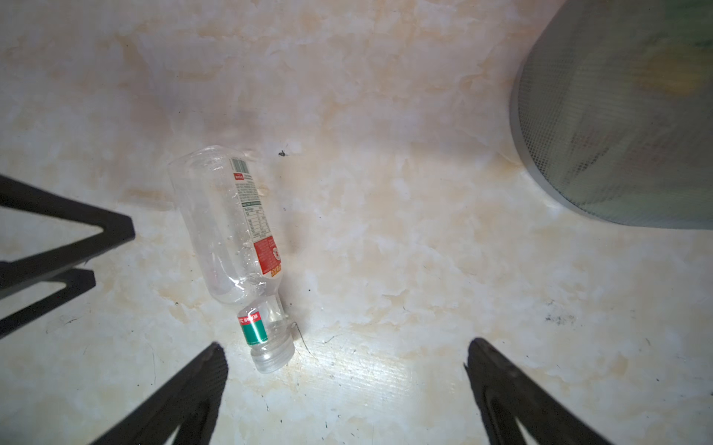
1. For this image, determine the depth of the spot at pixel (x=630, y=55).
Looks like 14 centimeters.
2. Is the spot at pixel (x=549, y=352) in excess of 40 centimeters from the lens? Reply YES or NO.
NO
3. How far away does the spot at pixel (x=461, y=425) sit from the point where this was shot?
It's roughly 25 centimeters from the lens.
